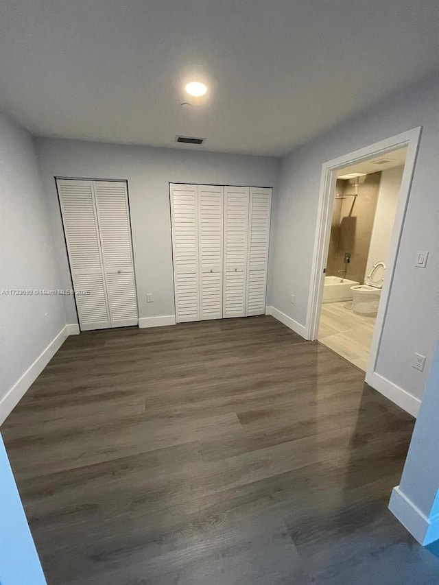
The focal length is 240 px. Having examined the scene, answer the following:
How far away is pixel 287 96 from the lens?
1.83 meters

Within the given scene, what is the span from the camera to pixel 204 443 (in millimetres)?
1650

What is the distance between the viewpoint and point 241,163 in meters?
3.37

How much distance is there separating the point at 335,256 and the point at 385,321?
366 centimetres

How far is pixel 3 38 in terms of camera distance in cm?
128

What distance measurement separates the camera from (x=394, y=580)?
100 centimetres

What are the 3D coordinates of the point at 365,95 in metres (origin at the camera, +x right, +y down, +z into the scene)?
(1.12, -1.51, 1.83)

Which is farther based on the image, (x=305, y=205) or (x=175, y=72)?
(x=305, y=205)

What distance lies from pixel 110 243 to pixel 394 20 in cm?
314

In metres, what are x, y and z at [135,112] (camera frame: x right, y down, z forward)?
(-0.74, -1.58, 2.10)

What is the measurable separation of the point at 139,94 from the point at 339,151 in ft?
6.28

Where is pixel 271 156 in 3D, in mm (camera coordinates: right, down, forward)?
(743, -1949, 3428)

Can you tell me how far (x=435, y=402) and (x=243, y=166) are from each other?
332 cm

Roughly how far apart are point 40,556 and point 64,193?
323cm

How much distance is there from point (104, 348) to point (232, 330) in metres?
1.69

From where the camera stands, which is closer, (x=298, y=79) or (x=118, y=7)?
(x=118, y=7)

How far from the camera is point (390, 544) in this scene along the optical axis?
1117 millimetres

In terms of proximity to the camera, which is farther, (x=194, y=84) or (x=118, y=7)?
(x=194, y=84)

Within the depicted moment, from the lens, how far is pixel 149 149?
3.02 metres

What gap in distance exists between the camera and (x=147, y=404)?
2021mm

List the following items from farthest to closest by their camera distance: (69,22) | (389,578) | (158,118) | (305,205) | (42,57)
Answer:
(305,205)
(158,118)
(42,57)
(69,22)
(389,578)

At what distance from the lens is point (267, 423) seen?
1.82 m

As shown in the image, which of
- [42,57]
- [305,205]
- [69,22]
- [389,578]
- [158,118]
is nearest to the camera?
[389,578]
